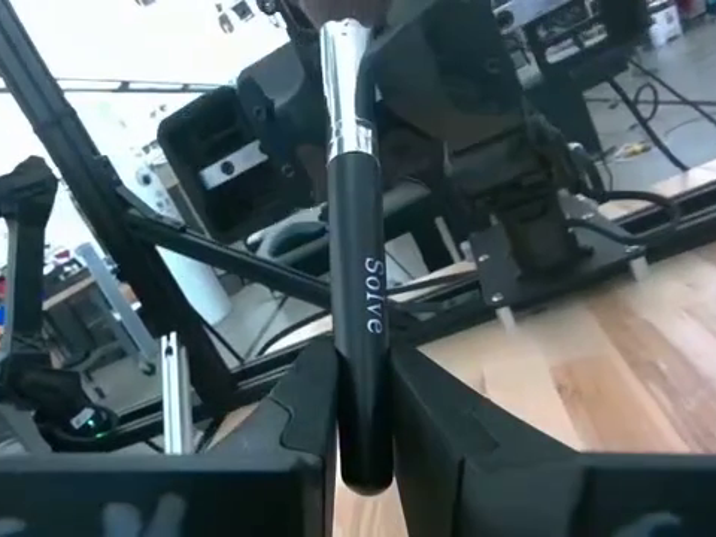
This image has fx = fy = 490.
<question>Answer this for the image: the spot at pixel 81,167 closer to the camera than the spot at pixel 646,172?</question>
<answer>Yep</answer>
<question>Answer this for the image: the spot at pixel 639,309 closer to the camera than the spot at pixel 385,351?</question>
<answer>Nope</answer>
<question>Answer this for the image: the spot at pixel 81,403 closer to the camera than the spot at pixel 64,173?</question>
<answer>Nope</answer>
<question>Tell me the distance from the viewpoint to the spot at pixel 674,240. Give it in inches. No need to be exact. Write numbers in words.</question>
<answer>Sixteen inches</answer>
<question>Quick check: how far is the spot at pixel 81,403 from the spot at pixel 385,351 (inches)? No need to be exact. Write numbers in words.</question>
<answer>Twenty-five inches</answer>
